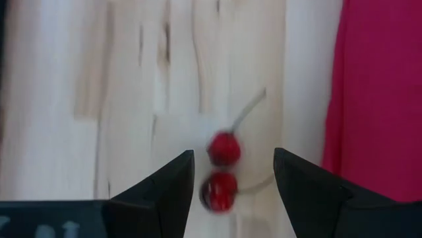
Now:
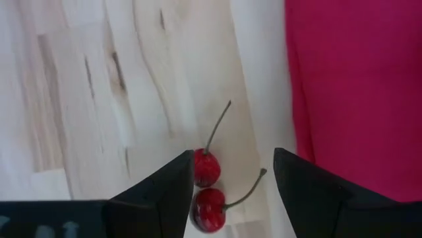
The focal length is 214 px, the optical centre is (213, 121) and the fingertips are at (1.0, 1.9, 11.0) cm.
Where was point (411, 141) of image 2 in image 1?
out of view
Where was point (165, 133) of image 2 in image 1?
[196, 108]
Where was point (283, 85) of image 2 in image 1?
[323, 87]
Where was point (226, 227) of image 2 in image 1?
[232, 215]
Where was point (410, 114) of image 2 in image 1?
out of view
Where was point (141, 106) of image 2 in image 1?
[179, 78]
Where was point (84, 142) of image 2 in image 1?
[121, 101]
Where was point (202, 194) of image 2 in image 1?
[217, 174]
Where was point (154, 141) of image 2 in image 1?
[183, 113]
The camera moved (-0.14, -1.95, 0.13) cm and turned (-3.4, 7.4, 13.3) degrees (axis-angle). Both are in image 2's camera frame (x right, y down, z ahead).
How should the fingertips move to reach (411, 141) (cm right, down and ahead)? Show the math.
Match in image 1: out of view, so can't triangulate
Depth by eye ~ 12.0 cm
Right of the camera = (x - centre x) * depth / focal length = (411 - 213) * 12.0 / 214 = 11.1 cm
Down from the camera = (y - centre y) * depth / focal length = (141 - 121) * 12.0 / 214 = 1.1 cm
From the fingertips = (right, down, depth) - fingertips = (11.1, 1.1, 12.0) - (1.0, 1.9, 11.0) = (10.1, -0.8, 1.0) cm
Between the fingers? no
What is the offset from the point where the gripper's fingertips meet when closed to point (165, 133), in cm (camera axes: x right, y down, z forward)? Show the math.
Match in image 1: (196, 108)
Lens distortion: small
With the camera's turn undone = (196, 108) rotated by (3.4, -7.4, -13.3) degrees = (164, 103)
Parallax in y = 103 - 133 = -30 px
Pixels from centre = 103 - 121 = -18 px
Depth = (focal length * move down - pixels from centre * move ahead) / parallax = (214 * (-1.95) - (-18) * 0.13) / (-30) = (-417.3 - (-2.34)) / (-30) = -414.96 / (-30) = 13.8 cm
Right of the camera = (x - centre x) * depth / focal length = (165 - 213) * 13.8 / 214 = -3.1 cm
Down from the camera = (y - centre y) * depth / focal length = (133 - 121) * 13.8 / 214 = 0.8 cm
From the fingertips = (right, down, depth) - fingertips = (-3.1, 0.8, 13.8) - (1.0, 1.9, 11.0) = (-4.1, -1.1, 2.8) cm
Between the fingers? no
